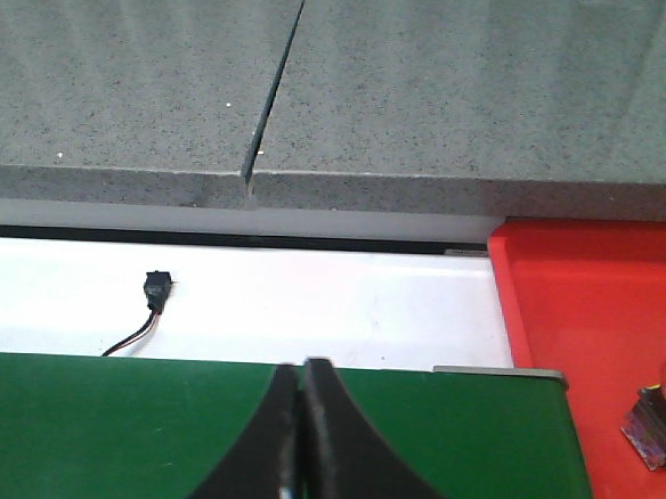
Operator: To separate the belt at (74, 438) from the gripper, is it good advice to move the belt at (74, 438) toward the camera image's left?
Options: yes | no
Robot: yes
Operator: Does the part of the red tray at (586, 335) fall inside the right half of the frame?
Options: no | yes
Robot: yes
